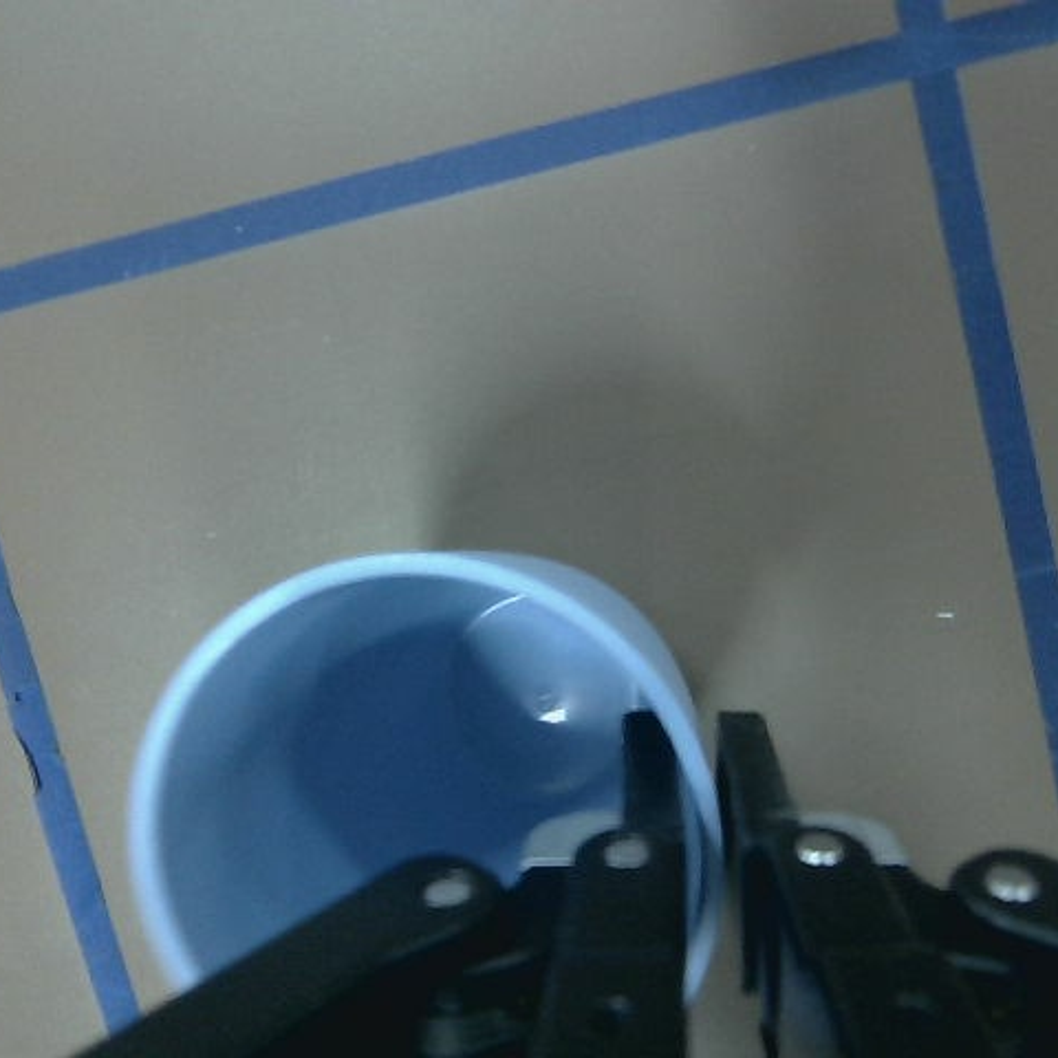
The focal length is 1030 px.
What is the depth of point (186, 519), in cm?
24.3
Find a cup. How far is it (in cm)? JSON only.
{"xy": [391, 710], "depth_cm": 21.0}
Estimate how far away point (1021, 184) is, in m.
0.225
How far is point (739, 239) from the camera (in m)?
0.229
